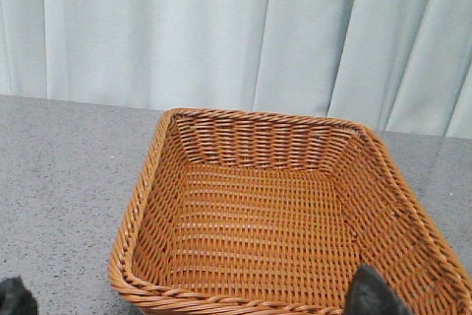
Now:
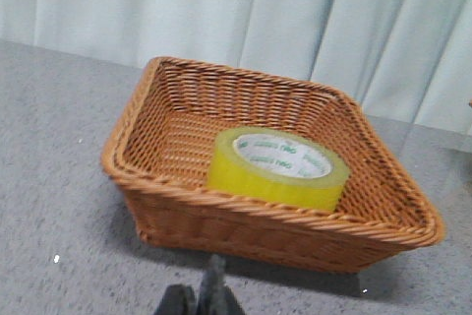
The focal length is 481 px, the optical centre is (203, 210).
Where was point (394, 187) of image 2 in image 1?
[427, 252]
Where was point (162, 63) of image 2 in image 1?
[174, 116]
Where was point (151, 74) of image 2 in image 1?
[162, 135]
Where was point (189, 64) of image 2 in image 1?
[201, 114]
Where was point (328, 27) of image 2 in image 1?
[345, 48]
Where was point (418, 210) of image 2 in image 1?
[454, 286]
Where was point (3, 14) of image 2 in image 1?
[14, 71]
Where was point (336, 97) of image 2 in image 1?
[358, 133]
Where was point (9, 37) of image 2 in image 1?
[22, 93]
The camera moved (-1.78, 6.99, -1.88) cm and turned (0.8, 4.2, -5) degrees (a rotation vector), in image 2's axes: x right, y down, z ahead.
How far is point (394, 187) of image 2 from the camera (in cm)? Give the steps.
Same point in image 1: (427, 252)
Lens distortion: small
With the camera's turn undone = (427, 252) rotated by (-0.8, -4.2, 5) degrees = (381, 275)
Disparity in y = 275 - 187 = 88 px
Pixels from centre = 275 - 210 = 65 px
Depth = (focal length × move down - pixels from centre × move ahead) / disparity = (481 × 6.99 - 65 × (-1.88)) / 88 = (3362.19 - (-122.2)) / 88 = 3484.39 / 88 = 39.6 cm
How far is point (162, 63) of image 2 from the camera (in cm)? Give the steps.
Same point in image 1: (174, 116)
Lens distortion: small
With the camera's turn undone = (174, 116) rotated by (-0.8, -4.2, 5) degrees = (147, 119)
Disparity in y = 119 - 63 = 56 px
Pixels from centre = 119 - 210 = -91 px
Depth = (focal length × move down - pixels from centre × move ahead) / disparity = (481 × 6.99 - (-91) × (-1.88)) / 56 = (3362.19 - 171.08) / 56 = 3191.11 / 56 = 57.0 cm
